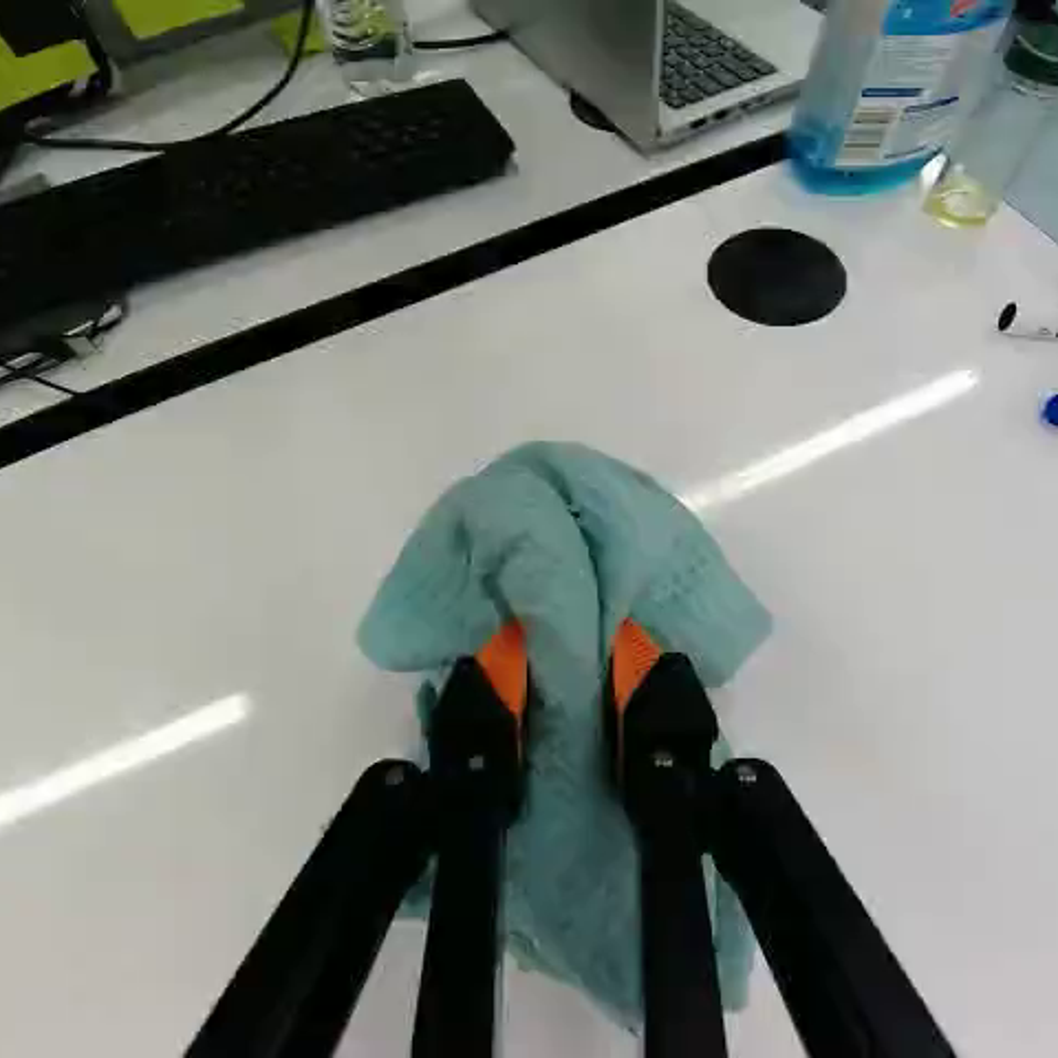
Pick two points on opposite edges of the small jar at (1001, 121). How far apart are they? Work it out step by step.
Real size ≈ 4.1 cm
Edge pixels: (976, 107), (1035, 142)
Size in the image = √((1035 − 976)² + (142 − 107)²) = 69 px
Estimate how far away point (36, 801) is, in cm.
23.6
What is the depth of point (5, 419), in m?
0.318
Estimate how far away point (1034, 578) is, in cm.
26.1
